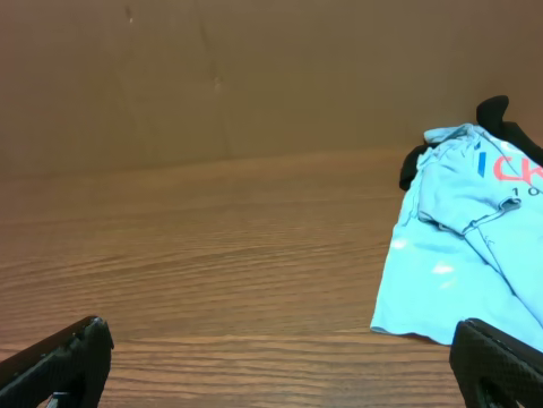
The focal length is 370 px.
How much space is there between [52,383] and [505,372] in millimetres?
91

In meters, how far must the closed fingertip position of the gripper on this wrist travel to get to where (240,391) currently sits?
0.206

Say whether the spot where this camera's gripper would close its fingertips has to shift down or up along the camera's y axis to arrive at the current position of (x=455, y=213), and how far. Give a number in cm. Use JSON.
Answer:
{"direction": "up", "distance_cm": 2.4}

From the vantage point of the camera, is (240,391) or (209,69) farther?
(209,69)

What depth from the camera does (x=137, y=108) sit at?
595 millimetres

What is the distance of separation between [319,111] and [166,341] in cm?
41.1

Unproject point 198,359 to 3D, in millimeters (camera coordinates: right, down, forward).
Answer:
(-59, 126, 300)

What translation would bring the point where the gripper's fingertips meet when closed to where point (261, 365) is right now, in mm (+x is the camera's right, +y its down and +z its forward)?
(-10, 91, 192)

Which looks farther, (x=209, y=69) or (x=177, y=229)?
(x=209, y=69)

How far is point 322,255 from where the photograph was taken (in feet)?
1.280

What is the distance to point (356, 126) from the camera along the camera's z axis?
0.595 meters

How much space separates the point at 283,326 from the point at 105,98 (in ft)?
1.551

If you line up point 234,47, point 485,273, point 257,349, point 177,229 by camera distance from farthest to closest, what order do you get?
point 234,47, point 177,229, point 485,273, point 257,349

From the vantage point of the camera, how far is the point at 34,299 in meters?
0.387

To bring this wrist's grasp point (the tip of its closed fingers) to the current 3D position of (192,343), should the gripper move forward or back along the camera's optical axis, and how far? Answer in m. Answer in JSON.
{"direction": "forward", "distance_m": 0.219}

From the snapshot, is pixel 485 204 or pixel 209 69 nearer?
pixel 485 204

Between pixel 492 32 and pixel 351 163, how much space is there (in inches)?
10.58

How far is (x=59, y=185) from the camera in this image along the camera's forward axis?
0.633 meters

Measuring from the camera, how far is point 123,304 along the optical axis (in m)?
0.365

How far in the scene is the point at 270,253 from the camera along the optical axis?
1.328 feet

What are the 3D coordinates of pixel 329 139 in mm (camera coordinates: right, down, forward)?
(97, -107, 611)

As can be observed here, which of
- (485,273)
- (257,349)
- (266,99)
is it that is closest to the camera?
(257,349)

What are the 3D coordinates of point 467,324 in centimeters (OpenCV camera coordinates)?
(4.8, 2.9, 8.8)

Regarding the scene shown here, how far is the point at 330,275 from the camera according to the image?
36.3 cm

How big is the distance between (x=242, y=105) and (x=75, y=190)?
12.03 inches

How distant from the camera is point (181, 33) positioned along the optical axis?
1.731 feet

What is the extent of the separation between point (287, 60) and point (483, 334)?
0.521m
